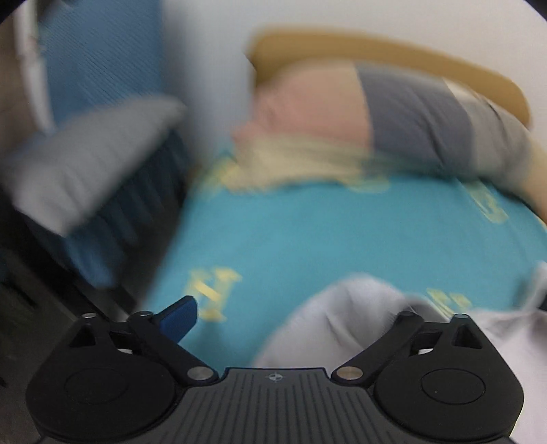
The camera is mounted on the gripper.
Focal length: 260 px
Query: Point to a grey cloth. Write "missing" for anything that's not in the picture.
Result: (89, 164)
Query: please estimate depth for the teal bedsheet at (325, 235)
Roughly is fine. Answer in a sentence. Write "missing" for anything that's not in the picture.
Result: The teal bedsheet at (325, 235) has a depth from the camera of 178mm.
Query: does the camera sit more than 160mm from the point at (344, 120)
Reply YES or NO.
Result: YES.
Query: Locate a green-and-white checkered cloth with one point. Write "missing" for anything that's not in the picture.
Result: missing
